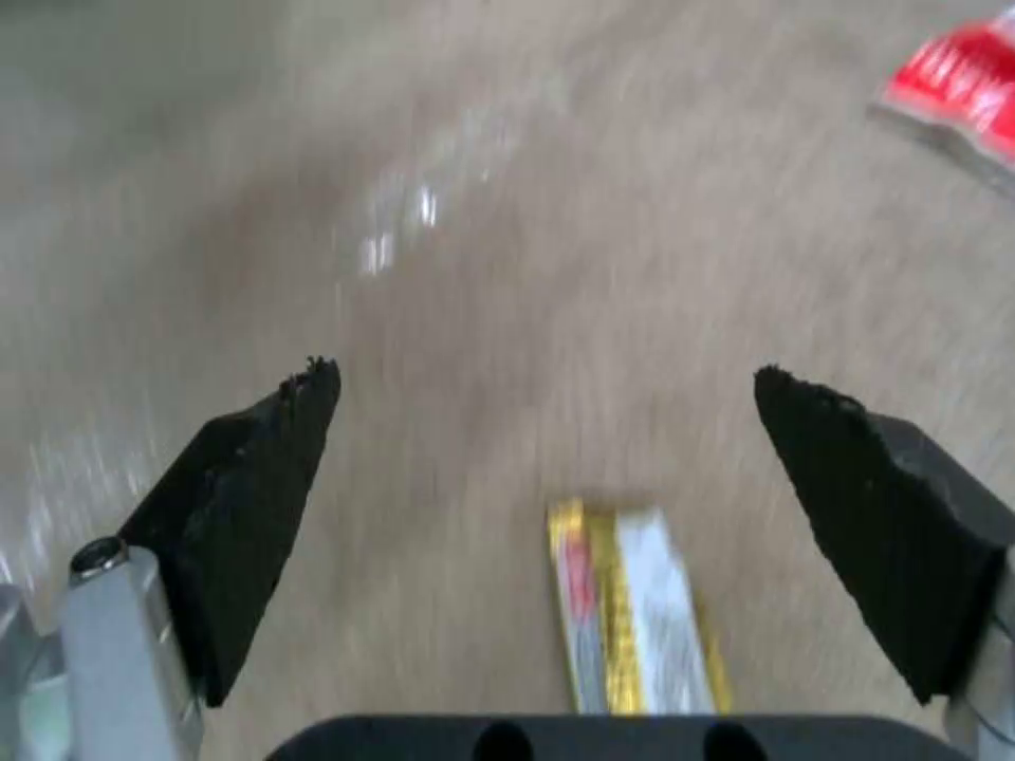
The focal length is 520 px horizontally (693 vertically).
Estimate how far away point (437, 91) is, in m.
0.442
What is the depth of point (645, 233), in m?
0.374
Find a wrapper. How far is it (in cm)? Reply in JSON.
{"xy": [633, 614], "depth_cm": 23.0}
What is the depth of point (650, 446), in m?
0.290
